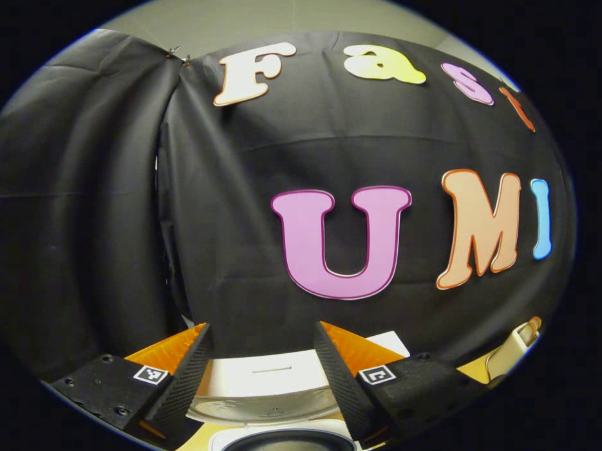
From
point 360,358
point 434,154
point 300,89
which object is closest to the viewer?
point 360,358

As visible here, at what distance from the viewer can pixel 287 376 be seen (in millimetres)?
101

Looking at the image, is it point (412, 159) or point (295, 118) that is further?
point (295, 118)

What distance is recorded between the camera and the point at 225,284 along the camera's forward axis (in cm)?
46.1

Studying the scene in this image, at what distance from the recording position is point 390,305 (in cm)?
45.0

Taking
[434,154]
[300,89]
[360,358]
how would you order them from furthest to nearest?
[300,89] → [434,154] → [360,358]

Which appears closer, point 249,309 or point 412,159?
point 412,159

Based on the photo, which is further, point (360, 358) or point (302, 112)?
point (302, 112)

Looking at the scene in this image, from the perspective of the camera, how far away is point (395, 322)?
450 mm

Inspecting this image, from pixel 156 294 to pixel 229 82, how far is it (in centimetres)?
71.7

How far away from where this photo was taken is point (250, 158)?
0.485 meters

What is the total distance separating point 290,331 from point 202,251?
0.338m

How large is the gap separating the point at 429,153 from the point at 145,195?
0.692 metres

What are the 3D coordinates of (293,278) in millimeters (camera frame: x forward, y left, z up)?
(494, 15, -148)

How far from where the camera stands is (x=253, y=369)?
0.343 feet

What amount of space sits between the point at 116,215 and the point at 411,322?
2.592 ft

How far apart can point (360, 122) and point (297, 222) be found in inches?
12.52

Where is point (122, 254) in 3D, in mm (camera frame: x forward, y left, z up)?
(321, 388, -72)

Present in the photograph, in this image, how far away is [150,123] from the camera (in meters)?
0.391

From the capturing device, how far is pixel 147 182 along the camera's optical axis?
39.4cm

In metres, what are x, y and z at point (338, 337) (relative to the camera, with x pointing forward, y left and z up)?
(0.107, -0.026, -0.077)

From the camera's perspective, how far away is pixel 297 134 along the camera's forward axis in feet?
1.489

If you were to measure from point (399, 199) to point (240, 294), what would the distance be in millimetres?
457
